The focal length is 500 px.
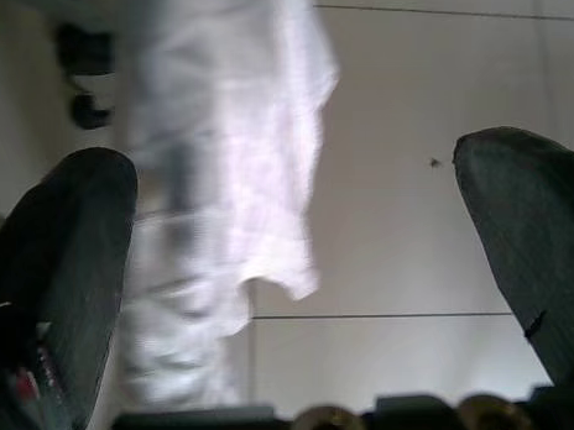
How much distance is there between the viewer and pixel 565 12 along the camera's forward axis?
0.86 meters

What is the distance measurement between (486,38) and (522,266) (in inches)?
35.29

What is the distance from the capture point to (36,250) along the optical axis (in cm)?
6.3

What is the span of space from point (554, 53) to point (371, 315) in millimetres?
558

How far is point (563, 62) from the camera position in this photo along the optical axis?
0.85m

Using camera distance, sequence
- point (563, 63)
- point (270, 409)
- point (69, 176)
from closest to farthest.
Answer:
point (270, 409), point (69, 176), point (563, 63)

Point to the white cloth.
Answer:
(213,177)

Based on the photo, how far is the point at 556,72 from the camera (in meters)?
0.85

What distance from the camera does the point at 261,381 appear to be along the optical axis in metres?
0.75

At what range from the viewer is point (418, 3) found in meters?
0.87

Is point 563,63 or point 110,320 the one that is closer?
point 110,320

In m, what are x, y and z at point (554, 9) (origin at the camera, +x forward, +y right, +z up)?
(0.866, 0.478, 0.368)

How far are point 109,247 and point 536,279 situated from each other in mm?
69

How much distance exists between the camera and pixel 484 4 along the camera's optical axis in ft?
2.85

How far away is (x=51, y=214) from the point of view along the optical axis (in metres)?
0.07

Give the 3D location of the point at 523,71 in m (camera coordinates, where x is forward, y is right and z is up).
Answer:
(0.847, 0.410, 0.250)

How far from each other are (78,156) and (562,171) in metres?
0.08
